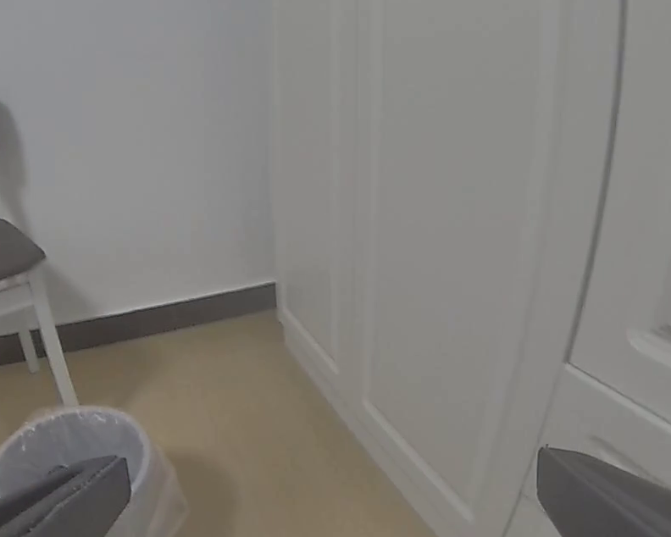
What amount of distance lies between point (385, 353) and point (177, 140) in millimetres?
784

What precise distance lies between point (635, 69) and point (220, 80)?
1023mm

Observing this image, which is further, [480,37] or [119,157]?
[119,157]

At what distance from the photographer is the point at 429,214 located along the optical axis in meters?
0.524

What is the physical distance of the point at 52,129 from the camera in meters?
0.916

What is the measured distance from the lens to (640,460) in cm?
30.8

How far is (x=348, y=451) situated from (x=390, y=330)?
35.2cm

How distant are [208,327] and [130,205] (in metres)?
0.436

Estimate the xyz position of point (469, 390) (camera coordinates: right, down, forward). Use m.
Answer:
(0.163, 0.148, 0.513)

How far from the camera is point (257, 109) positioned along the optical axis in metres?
1.145

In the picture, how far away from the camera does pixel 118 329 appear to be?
3.869 ft

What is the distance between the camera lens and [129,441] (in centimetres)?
57.4

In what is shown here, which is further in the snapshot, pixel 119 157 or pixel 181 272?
pixel 181 272

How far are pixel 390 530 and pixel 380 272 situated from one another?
1.461 feet

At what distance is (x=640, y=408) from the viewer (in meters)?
0.309

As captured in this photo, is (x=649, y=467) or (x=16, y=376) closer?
(x=649, y=467)

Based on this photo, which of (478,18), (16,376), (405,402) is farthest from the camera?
(16,376)

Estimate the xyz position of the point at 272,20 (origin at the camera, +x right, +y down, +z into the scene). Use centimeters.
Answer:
(-13.5, -53.0, 85.1)

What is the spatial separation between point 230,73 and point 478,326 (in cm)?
93.9

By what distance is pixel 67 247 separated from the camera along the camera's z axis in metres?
1.039

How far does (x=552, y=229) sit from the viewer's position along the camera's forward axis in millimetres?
367

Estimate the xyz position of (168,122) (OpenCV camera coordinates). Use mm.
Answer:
(-432, -373, 1047)

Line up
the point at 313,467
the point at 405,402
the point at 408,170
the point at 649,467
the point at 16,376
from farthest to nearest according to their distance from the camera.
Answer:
the point at 16,376 > the point at 313,467 > the point at 405,402 > the point at 408,170 > the point at 649,467
